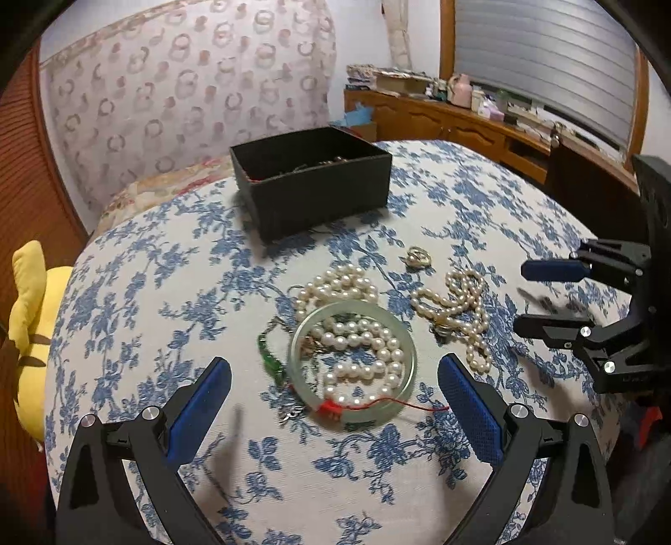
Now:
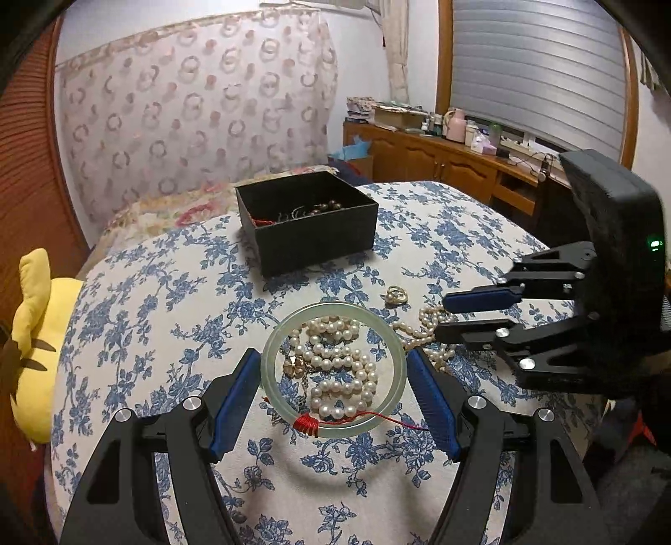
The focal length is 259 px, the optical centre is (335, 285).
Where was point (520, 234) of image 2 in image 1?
[540, 198]
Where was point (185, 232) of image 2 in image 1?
[177, 202]
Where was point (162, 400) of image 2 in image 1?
[150, 393]
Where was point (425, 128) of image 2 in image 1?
[429, 93]
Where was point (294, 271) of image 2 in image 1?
[298, 233]
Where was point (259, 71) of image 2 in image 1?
[254, 43]
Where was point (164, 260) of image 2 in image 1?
[154, 233]
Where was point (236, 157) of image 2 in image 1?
[234, 130]
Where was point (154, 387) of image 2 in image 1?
[141, 378]
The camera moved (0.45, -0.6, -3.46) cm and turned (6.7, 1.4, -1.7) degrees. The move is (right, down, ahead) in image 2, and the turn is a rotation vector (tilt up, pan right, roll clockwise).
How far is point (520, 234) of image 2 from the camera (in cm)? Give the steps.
Same point in image 1: (540, 198)
Lens distortion: too large to triangulate
Depth by eye ≈ 34.7 cm
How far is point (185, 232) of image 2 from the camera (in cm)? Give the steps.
Same point in image 1: (177, 202)
Lens distortion: too large to triangulate
Depth by eye ≈ 31.9 cm
